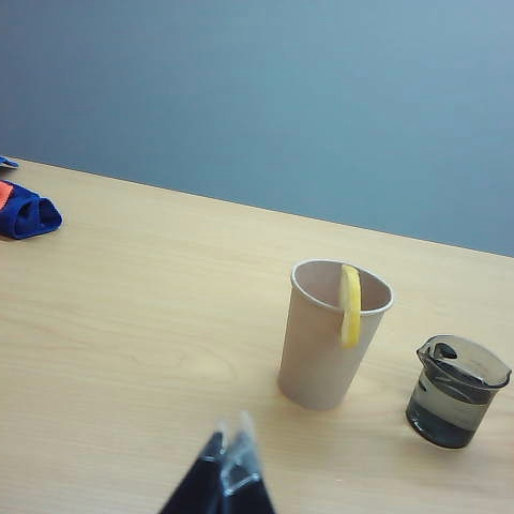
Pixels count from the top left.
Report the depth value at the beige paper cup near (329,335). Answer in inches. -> 12.5
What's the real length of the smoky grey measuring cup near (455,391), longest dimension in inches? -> 3.1
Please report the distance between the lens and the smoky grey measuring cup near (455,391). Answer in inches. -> 13.1
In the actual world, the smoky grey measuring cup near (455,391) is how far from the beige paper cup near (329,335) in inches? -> 3.8
